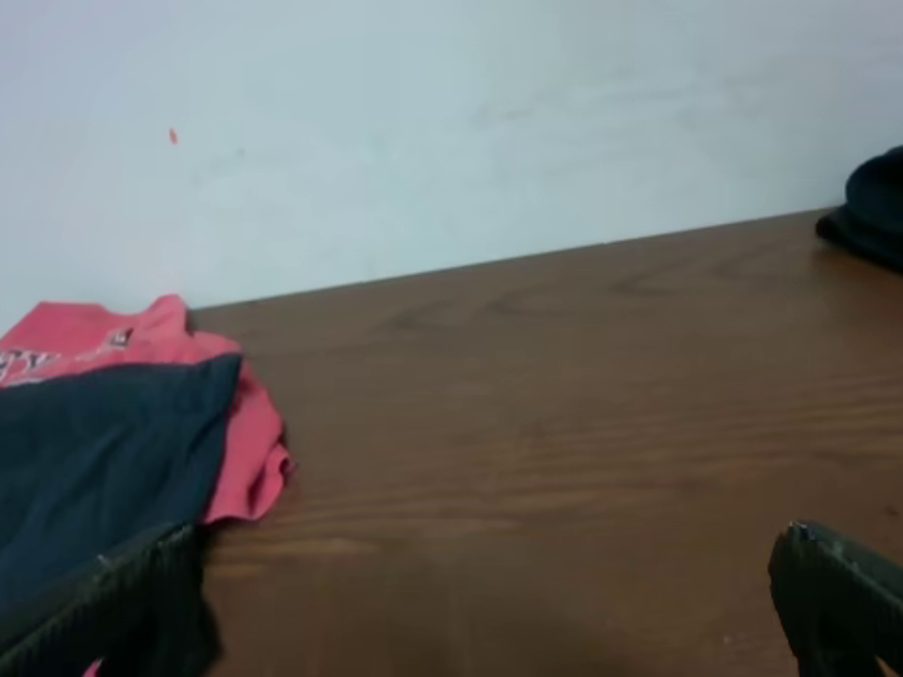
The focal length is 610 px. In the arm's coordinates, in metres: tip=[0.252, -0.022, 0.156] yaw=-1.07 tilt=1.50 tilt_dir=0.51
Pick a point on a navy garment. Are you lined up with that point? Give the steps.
Navy garment: at (51, 467)
Going straight down, the gripper lands: below the picture
Error right in the picture ≈ -0.263 m
Error up in the picture ≈ 0.196 m
Picture right, in the arm's axes = (cos(yaw), sin(yaw)) = (cos(-1.07), sin(-1.07)) = (0.480, -0.877)
Picture up, in the arm's axes = (-sin(yaw), cos(yaw)) = (0.877, 0.480)
Move = error right × picture right + error up × picture up = -0.263 × (0.480, -0.877) + 0.196 × (0.877, 0.480) = (0.046, 0.325) m
New position = tip + move = (0.252, -0.022) + (0.046, 0.325) = (0.298, 0.303) m
Length of the move = √(0.046² + 0.325²) = 0.328 m
Lined up (within 0.02 m)? 0.328 ≥ 0.02, so no
